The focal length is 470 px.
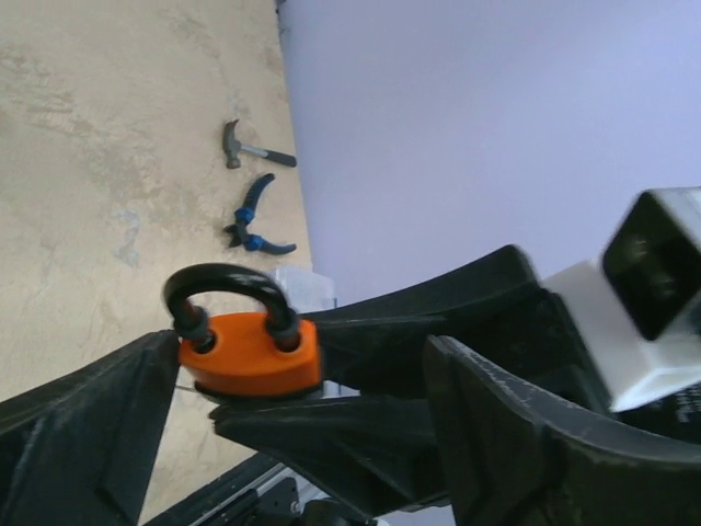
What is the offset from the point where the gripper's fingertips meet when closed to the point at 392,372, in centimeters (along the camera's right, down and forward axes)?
(3.4, 2.1, 5.4)

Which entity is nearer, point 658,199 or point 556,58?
point 658,199

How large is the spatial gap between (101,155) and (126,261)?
0.103m

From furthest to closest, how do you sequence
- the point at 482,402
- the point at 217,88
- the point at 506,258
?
1. the point at 217,88
2. the point at 506,258
3. the point at 482,402

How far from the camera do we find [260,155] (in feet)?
2.169

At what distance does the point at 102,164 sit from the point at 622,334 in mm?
436

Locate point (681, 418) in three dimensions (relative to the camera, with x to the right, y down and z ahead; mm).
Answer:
(137, 64, 200)

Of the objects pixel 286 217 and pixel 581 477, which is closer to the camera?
pixel 581 477

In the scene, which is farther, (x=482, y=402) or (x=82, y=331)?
(x=82, y=331)

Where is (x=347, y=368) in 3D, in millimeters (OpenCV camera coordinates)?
(-2, 44, 196)

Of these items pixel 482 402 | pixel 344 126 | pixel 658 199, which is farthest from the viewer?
pixel 344 126

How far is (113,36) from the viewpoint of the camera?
1.520 feet

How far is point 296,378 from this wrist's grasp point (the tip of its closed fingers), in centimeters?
1.2

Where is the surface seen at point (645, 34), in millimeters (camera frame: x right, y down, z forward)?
(369, -286, 607)

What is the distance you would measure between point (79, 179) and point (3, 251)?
0.314 ft

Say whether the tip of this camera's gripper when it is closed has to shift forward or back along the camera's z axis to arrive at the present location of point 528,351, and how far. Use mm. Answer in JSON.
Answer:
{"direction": "forward", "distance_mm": 32}

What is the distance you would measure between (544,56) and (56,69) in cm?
59.5

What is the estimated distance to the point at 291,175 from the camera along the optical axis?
2.431 ft

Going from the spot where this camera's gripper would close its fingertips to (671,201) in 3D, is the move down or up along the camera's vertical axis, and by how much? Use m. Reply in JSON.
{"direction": "up", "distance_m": 0.046}

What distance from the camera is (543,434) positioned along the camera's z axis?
75mm

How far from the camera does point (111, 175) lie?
0.437 metres

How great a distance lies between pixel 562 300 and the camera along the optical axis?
7.49 inches

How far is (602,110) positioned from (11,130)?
66.1 centimetres

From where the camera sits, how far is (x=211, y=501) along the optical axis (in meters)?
0.490

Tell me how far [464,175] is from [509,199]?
7.4 cm

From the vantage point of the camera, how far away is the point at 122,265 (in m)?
0.434

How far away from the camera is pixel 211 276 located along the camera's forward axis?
0.396ft
